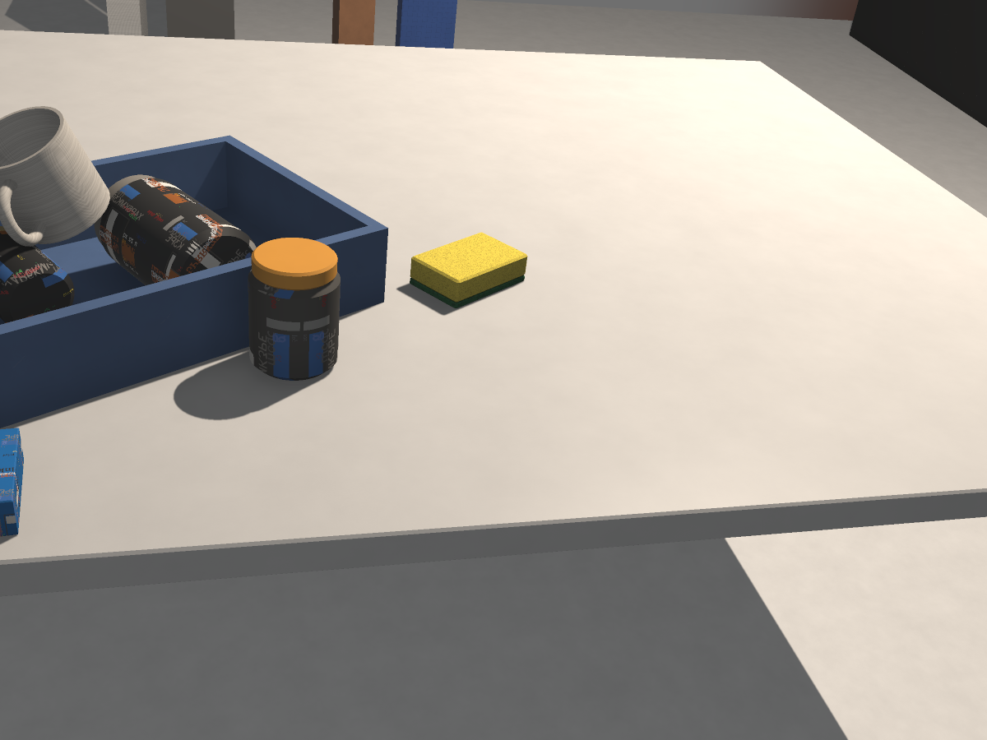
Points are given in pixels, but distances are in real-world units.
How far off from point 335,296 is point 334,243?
8.9 centimetres

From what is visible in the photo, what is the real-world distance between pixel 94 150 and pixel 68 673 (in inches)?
30.50

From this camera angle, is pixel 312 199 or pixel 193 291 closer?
pixel 193 291

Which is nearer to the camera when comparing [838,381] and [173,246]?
[173,246]

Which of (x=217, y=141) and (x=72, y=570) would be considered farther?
(x=217, y=141)

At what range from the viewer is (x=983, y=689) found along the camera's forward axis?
5.590 feet

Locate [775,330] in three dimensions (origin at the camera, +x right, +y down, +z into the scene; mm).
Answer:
(269, -38, 1023)

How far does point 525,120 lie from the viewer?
1470 mm

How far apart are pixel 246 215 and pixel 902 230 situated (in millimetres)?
760

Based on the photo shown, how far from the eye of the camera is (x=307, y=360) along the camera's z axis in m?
0.85

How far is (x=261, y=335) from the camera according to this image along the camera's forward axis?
840mm

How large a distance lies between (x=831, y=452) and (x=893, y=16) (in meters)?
4.87

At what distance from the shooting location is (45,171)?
857mm

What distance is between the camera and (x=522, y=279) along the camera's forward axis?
3.449 ft

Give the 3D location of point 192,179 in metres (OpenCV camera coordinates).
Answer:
(-0.303, -0.192, 1.078)

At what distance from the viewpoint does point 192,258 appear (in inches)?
34.31

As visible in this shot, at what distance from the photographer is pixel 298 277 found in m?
0.81
